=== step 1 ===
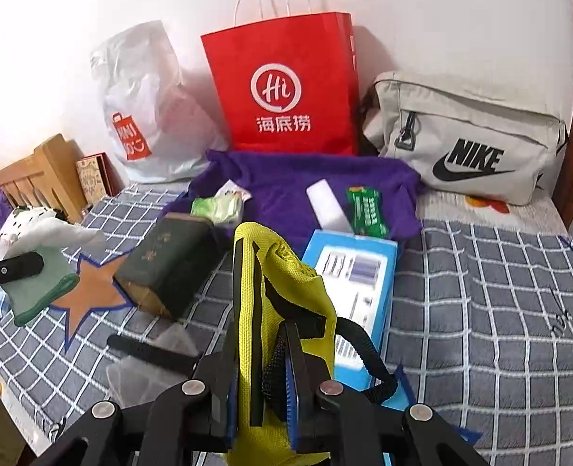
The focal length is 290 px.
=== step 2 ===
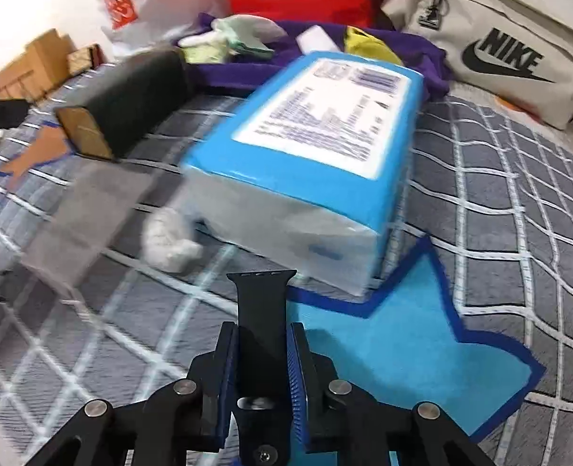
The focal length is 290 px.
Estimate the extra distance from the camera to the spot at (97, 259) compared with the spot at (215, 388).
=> Around 3.2 inches
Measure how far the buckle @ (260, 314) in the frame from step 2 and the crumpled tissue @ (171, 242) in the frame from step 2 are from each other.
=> Around 2.2 inches
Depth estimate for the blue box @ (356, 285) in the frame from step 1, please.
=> Around 9.6 inches
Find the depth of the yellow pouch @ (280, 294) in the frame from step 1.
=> Around 5.1 inches
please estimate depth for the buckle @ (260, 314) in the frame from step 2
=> Around 4.9 inches
